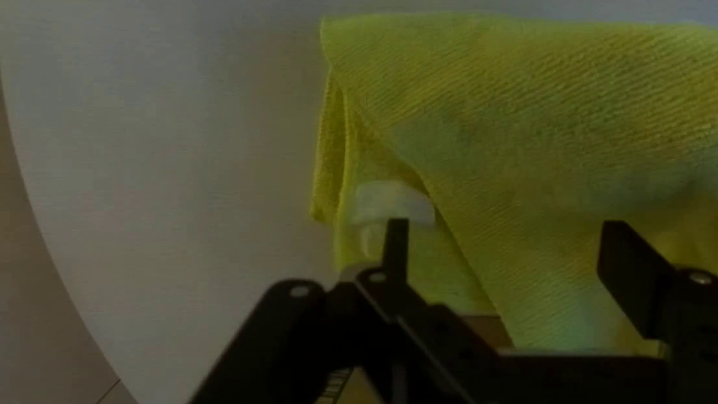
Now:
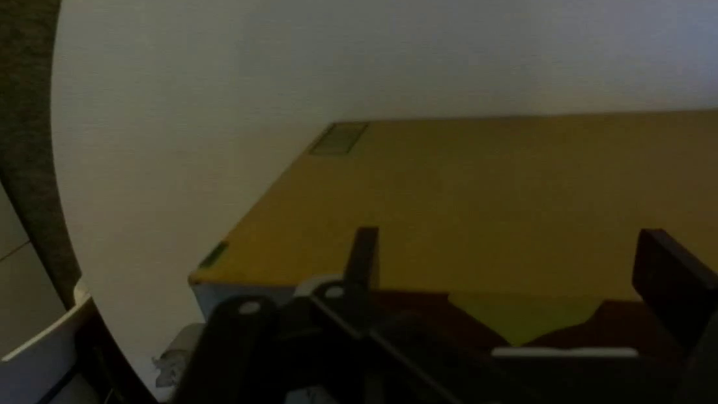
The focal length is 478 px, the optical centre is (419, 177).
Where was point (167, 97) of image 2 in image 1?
[151, 283]
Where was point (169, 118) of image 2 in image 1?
[162, 302]
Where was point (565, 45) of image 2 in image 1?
hidden
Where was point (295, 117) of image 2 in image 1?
hidden
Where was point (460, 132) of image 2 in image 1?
hidden
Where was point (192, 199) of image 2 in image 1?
hidden
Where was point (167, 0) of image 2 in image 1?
[106, 190]
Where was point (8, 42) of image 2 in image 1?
hidden
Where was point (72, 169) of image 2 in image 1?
[106, 343]
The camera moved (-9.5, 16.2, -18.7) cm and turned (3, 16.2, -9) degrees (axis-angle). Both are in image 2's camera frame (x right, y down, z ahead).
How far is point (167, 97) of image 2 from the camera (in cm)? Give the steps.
Match in image 1: (151, 283)
Lens distortion: small
Without the rotation = (151, 283) rotated by (-3, -16.2, 9) degrees = (-93, 272)
Parallax in x = -93 - 167 = -260 px
Pixels from centre = -93 - 419 = -512 px
Depth = (focal length · move right - pixels from centre · move ahead) / parallax = (478 · (-9.5) - (-512) · (-18.7)) / (-260) = (-4541 - 9574.4) / (-260) = -14115.4 / (-260) = 54.3 cm
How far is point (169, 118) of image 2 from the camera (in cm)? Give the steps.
Match in image 1: (162, 302)
Lens distortion: small
Without the rotation = (162, 302) rotated by (-3, -16.2, 9) degrees = (-81, 298)
Parallax in x = -81 - 169 = -250 px
Pixels from centre = -81 - 419 = -500 px
Depth = (focal length · move right - pixels from centre · move ahead) / parallax = (478 · (-9.5) - (-500) · (-18.7)) / (-250) = (-4541 - 9350) / (-250) = -13891 / (-250) = 55.6 cm
